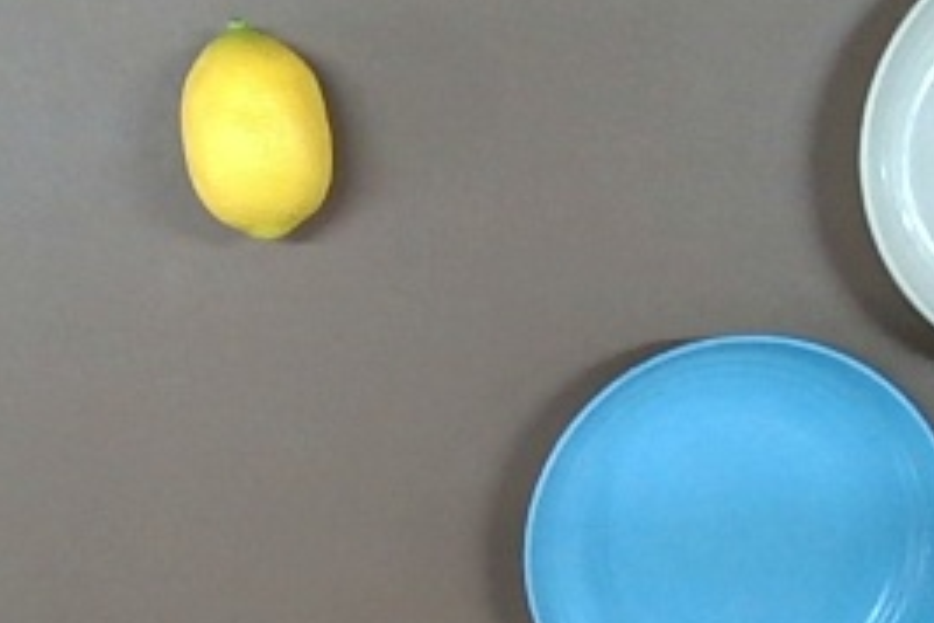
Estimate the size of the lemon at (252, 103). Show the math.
Physical size ≈ 9.1 cm
Opposite edges: (245, 25), (267, 241)
Size in pixels = √((267 - 245)² + (241 - 25)²) = 217 px
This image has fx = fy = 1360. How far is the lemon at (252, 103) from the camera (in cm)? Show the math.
Distance = focal length × physical size / size in pixels = 1360 × 9.1 / 217 = 57.0 cm
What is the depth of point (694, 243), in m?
0.615
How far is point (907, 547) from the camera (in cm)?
61.6
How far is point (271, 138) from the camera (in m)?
0.553
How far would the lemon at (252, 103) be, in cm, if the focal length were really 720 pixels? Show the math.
Distance = focal length × physical size / size in pixels = 720 × 9.1 / 217 = 30.2 cm
